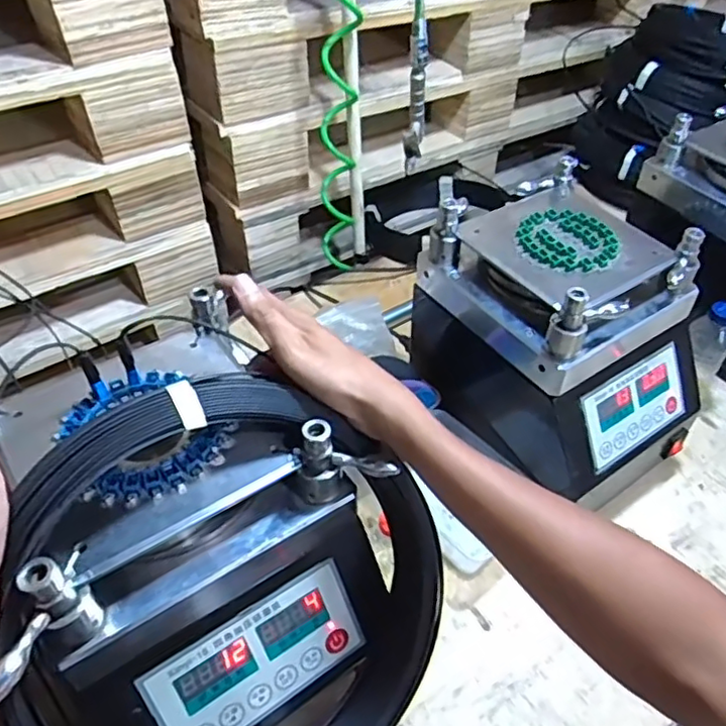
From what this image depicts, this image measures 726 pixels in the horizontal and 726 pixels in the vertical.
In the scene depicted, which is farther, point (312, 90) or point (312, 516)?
point (312, 90)

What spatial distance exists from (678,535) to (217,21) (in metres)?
0.84

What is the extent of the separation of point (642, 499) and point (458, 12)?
0.80 m

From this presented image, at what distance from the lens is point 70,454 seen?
1.292 feet

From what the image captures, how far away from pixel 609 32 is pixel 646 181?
53.8 cm

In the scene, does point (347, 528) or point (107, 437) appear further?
point (347, 528)

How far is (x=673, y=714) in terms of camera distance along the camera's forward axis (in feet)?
1.13

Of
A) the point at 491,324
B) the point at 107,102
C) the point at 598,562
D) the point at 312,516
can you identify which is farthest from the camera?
the point at 107,102

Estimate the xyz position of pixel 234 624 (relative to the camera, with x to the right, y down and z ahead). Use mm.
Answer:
(-89, 186, 456)

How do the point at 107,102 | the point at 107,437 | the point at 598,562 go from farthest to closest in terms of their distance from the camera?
the point at 107,102 → the point at 107,437 → the point at 598,562

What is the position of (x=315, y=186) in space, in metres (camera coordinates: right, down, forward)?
(-0.072, -0.283, 1.049)

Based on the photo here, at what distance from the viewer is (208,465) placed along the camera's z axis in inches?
17.42

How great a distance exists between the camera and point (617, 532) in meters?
0.37

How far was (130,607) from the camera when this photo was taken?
410 millimetres

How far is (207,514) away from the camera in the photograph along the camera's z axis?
42.3cm

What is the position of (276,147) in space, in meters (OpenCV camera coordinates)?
(-0.123, -0.314, 0.963)

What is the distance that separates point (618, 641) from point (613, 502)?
0.43m

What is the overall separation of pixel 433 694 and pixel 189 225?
0.72 m

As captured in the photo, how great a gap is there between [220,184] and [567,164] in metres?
0.54

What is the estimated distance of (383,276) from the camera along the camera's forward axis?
103.2 cm

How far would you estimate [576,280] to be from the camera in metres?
0.60

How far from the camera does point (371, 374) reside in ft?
1.42

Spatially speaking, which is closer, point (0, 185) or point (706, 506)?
point (706, 506)
